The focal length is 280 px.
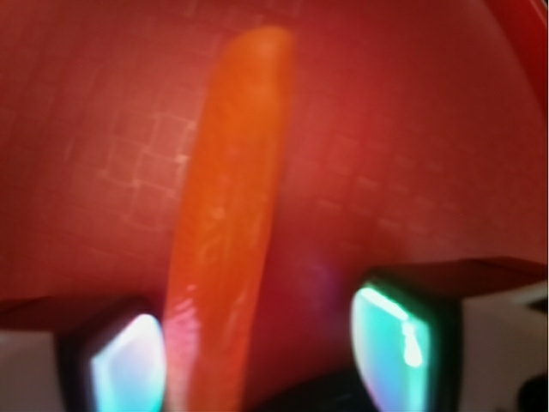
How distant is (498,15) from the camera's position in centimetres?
7.7

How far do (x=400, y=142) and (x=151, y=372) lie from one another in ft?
0.269

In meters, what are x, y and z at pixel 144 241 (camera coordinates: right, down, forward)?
(-0.027, 0.007, 0.066)

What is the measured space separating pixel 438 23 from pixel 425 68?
0.016 m

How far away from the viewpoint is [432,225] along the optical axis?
0.073 meters

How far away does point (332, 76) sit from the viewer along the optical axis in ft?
0.235

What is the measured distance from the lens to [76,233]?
64 mm

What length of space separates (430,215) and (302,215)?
35mm

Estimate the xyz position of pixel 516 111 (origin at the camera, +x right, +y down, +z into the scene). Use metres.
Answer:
(0.078, -0.030, 0.078)

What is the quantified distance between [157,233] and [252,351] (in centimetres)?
3.6

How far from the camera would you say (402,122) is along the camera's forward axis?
73 millimetres

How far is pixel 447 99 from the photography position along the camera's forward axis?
75mm

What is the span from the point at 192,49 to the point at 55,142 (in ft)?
0.132

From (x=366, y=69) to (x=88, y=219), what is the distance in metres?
0.079

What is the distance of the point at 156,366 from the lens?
0.204ft

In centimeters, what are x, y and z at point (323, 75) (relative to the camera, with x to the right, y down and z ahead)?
(1.6, -3.5, 7.1)

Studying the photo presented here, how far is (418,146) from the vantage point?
7.4cm

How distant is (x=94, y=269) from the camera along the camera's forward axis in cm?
6.4
